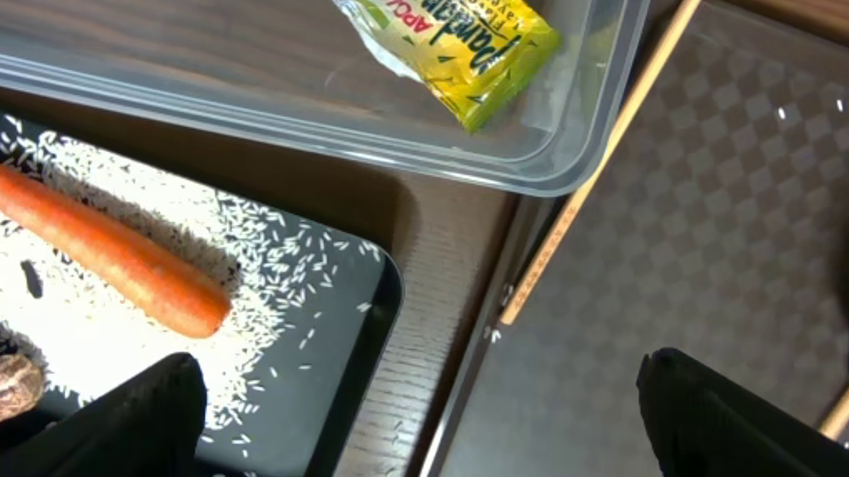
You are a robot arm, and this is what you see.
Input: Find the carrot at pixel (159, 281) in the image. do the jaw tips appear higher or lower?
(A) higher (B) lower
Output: B
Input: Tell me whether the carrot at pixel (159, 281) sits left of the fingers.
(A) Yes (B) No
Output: A
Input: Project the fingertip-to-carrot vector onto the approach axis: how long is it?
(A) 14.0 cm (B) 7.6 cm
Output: A
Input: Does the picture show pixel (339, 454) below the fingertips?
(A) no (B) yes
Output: B
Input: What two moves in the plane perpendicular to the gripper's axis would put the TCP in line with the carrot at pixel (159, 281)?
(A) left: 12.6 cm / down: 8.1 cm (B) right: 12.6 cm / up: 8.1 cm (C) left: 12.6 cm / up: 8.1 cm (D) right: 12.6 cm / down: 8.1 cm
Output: A
